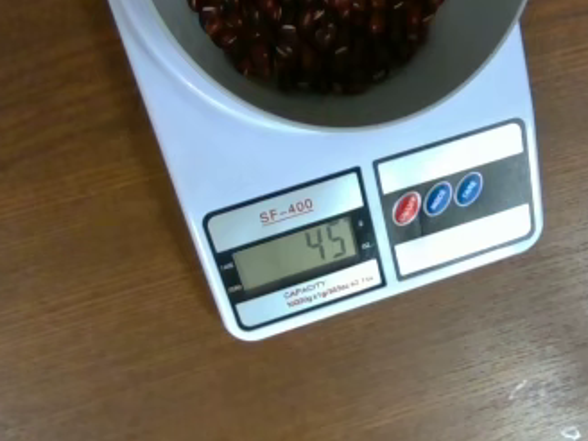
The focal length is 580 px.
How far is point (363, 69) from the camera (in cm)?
20.6
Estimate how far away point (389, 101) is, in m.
0.190
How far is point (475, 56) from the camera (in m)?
0.178
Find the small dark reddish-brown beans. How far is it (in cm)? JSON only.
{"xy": [312, 13], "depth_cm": 19.7}
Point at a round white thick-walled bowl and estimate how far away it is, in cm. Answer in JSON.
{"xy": [443, 72], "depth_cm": 18.6}
